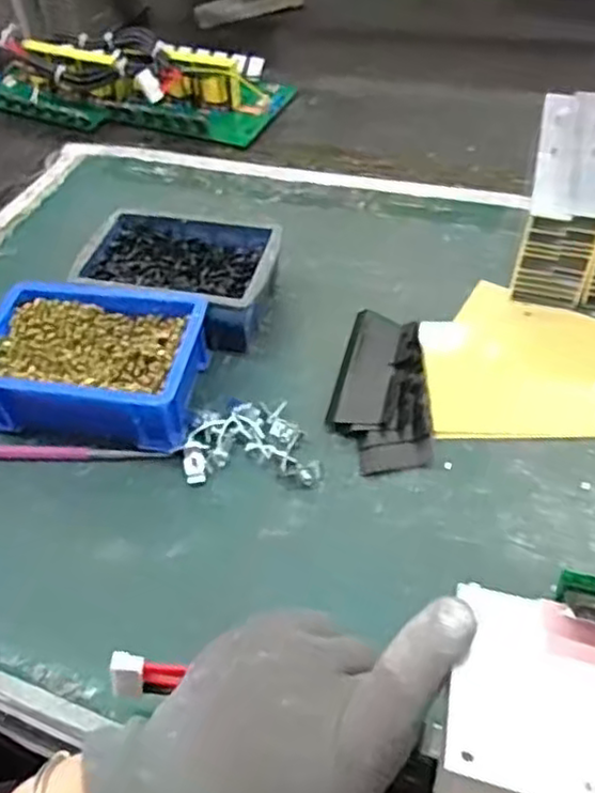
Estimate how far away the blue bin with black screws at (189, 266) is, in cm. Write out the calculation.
Endpoints: (71, 268), (270, 291)
Real size ≈ 15.4 cm
Size in pixels = √((270 - 71)² + (291 - 268)²) = 200 px
Focal length ≈ 720 px
Depth = focal length · real size / size in pixels = 720 · 15.4 / 200 = 55.4 cm
